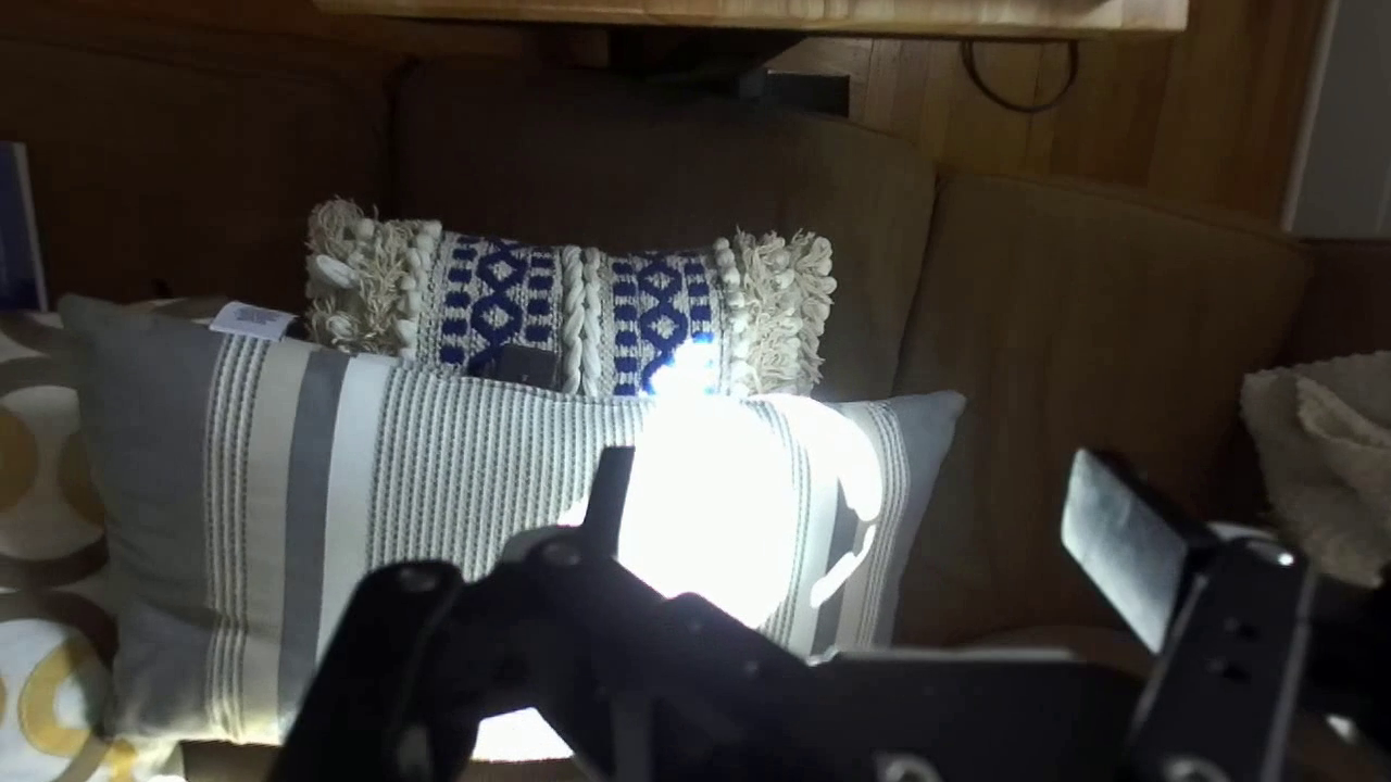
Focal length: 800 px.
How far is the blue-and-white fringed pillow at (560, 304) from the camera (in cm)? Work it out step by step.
Actual size ≈ 44.0 cm
Endpoints: (308, 287), (823, 322)
Apparent size = √((823 − 308)² + (322 − 287)²) = 516 px
Distance from the camera = focal length × actual size ÷ apparent size = 800 × 44.0 ÷ 516 = 68.2 cm
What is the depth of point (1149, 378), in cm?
96.0
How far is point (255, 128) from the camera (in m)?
0.681
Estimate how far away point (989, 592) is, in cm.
99.7
